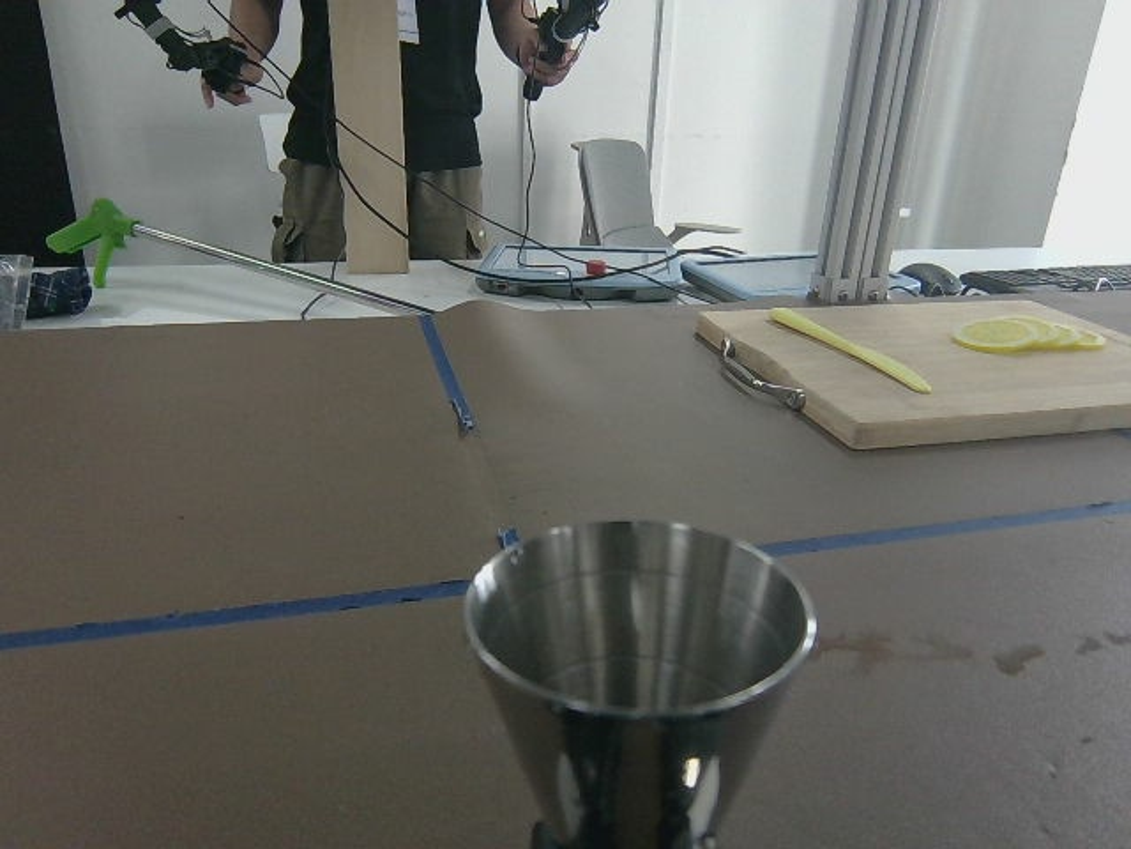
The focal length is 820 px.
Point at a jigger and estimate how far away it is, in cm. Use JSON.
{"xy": [638, 646], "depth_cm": 19.3}
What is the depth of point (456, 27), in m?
1.520
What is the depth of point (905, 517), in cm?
40.5
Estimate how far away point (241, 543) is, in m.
0.363
